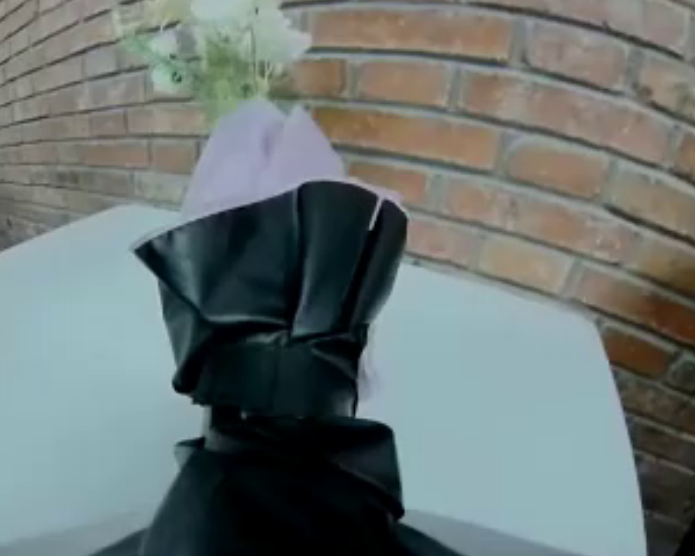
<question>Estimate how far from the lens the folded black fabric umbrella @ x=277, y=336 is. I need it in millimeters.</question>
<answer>86</answer>
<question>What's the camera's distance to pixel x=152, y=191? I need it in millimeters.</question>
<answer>584</answer>
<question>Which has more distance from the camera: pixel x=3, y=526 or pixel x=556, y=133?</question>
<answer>pixel x=556, y=133</answer>
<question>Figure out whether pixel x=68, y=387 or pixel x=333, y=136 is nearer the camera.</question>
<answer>pixel x=68, y=387</answer>
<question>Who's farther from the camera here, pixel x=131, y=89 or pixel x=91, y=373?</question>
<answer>pixel x=131, y=89</answer>
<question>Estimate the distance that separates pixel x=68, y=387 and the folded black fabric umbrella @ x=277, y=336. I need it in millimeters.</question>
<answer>250</answer>
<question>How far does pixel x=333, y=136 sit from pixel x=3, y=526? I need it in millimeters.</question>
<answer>503</answer>
